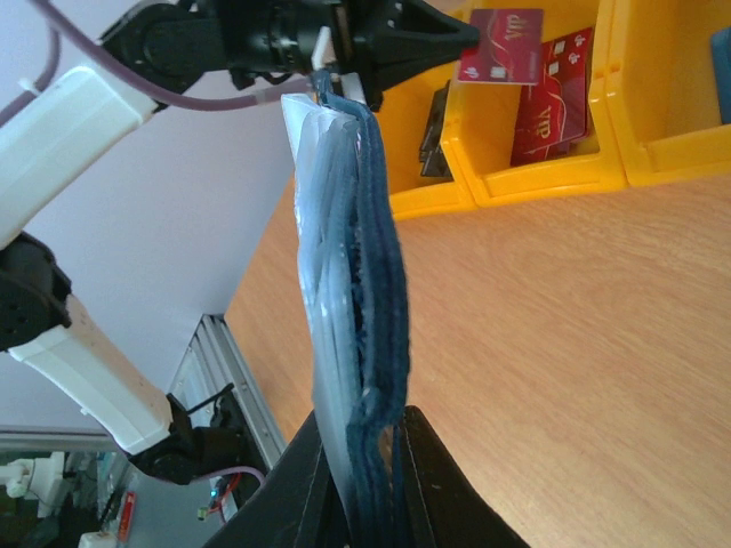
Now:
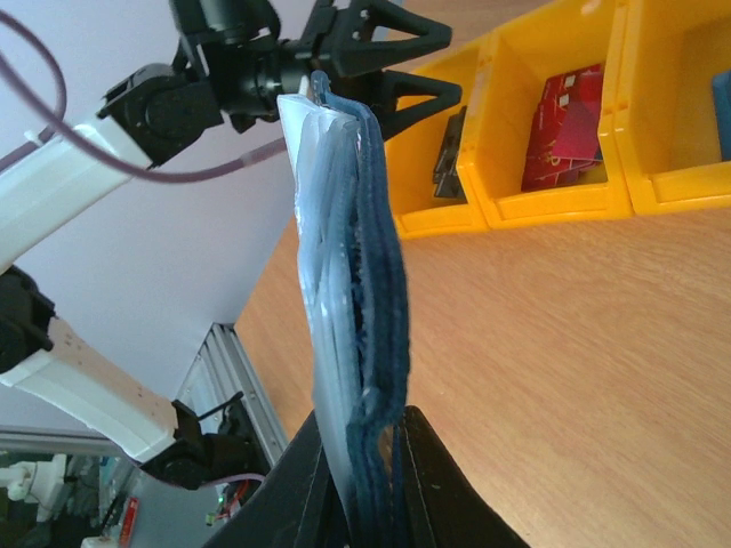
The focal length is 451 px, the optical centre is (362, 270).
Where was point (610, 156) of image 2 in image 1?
[602, 124]
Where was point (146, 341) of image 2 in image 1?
[135, 335]
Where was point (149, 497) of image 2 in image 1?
[144, 491]
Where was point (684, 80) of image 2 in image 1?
[680, 40]
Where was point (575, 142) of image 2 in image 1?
[565, 112]
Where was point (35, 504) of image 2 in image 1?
[36, 500]
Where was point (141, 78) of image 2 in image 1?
moved
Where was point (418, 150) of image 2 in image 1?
[403, 127]
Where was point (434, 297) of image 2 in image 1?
[423, 280]
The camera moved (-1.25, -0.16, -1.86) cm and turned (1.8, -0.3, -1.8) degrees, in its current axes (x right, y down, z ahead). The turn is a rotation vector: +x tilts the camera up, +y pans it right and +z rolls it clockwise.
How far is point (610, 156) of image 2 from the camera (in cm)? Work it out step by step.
In image 1: (602, 124)
Lens distortion: small
With the camera's turn undone = (602, 124) rotated by (-1.8, 0.3, 1.8) degrees = (607, 147)
Disparity in y = 147 - 156 = -9 px, too small to triangulate
Depth ≈ 30.2 cm
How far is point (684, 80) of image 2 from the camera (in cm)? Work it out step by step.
In image 1: (680, 40)
Lens distortion: small
With the camera's turn undone = (680, 40) rotated by (-1.8, 0.3, 1.8) degrees = (686, 67)
Disparity in y = 67 - 80 = -13 px
Pixels from centre = 67 - 270 = -203 px
Depth = (focal length * move down - pixels from centre * move ahead) / disparity = (451 * (-0.16) - (-203) * (-1.86)) / (-13) = (-72.16 - 377.58) / (-13) = -449.74 / (-13) = 34.6 cm
